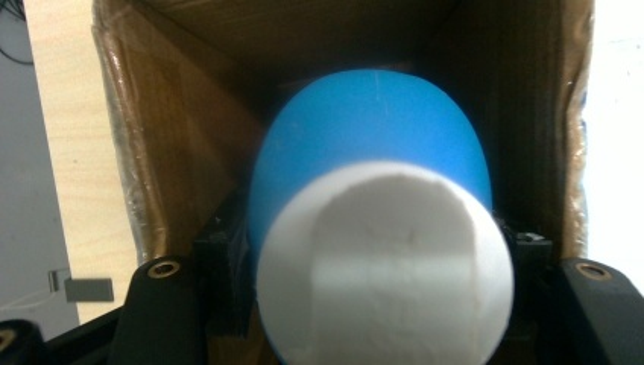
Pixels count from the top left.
Input: How far is the cardboard box @ (189, 152) from where the picture was taken?
a: 5.6 centimetres b: 10.1 centimetres
Output: b: 10.1 centimetres
Input: What is the Euclidean distance between the cardboard box @ (189, 152) and the point at (538, 41)?
a: 17.2 centimetres b: 9.5 centimetres
Output: b: 9.5 centimetres
Input: Which is the far one, the point at (599, 178) or the blue-and-white cylinder @ (372, 228)?
a: the point at (599, 178) b: the blue-and-white cylinder @ (372, 228)
Output: a: the point at (599, 178)
